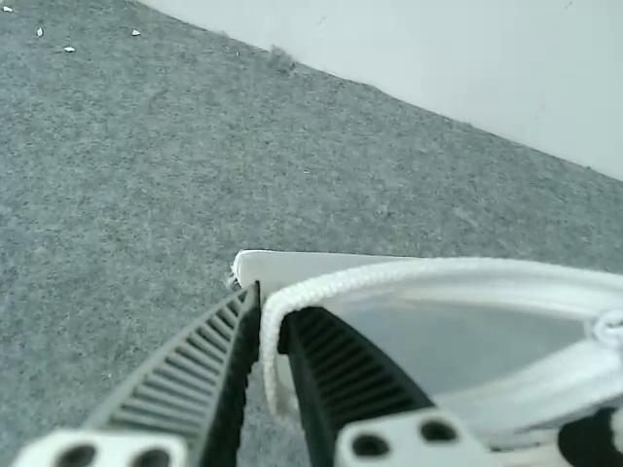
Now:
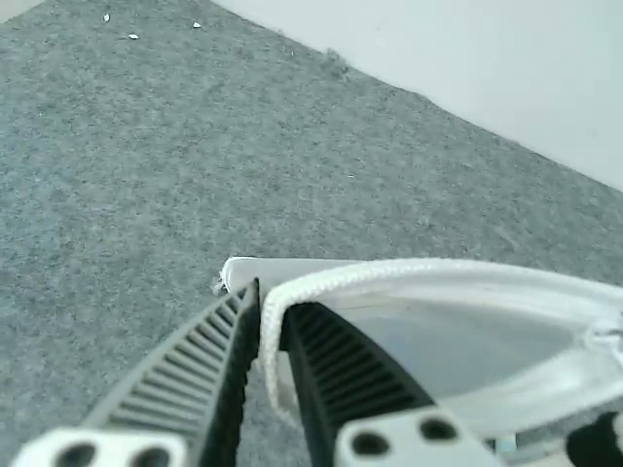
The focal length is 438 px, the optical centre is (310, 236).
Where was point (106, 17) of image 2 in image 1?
[39, 32]
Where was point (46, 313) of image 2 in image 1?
out of view
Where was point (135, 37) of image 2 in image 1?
[71, 50]
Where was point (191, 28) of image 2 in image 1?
[130, 36]
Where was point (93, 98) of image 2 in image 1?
[30, 116]
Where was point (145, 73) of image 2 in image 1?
[84, 85]
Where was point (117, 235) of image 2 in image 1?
[64, 256]
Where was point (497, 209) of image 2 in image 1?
[455, 191]
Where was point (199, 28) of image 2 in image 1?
[138, 36]
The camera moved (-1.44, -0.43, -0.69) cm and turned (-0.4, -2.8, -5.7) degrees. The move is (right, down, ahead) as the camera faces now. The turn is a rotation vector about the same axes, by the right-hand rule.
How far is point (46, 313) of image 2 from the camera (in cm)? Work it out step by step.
In image 1: out of view, so can't triangulate
Estimated depth ≈ 26.5 cm
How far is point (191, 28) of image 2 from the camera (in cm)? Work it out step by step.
In image 1: (130, 36)
Lens distortion: small
With the camera's turn undone = (130, 36) rotated by (0.4, 2.8, 5.7) degrees = (174, 20)
Disparity in x = 174 - 191 = -17 px
Pixels from centre = 174 - 310 = -136 px
Depth = (focal length × move right - pixels from centre × move ahead) / disparity = (438 × (-1.44) - (-136) × (-0.69)) / (-17) = (-630.72 - 93.84) / (-17) = -724.56 / (-17) = 42.6 cm
